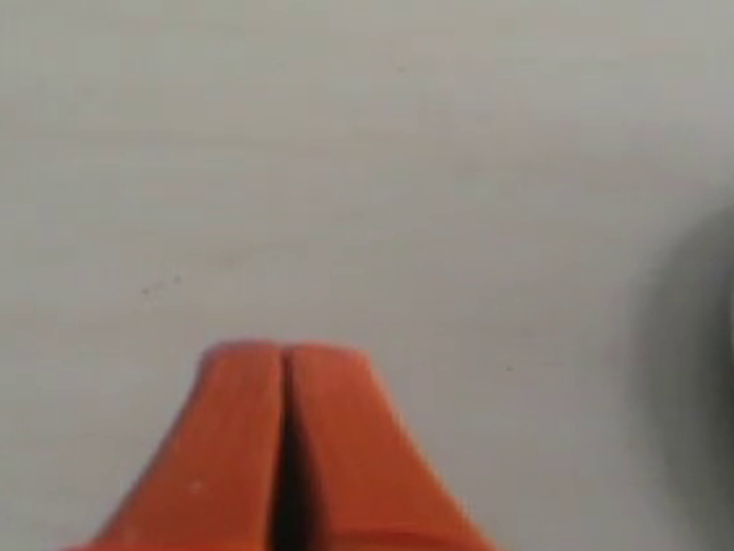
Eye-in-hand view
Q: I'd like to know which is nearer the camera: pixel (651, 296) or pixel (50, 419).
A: Pixel (50, 419)
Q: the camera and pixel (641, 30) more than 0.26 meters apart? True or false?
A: True
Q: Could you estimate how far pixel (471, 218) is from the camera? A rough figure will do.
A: Approximately 0.42 meters
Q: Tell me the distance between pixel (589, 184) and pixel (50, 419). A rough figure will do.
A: Approximately 0.20 meters
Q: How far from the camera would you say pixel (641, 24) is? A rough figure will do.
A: Approximately 0.53 meters
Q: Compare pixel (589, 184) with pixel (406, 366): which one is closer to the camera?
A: Pixel (406, 366)
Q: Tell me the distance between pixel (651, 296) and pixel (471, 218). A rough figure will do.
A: Approximately 0.06 meters
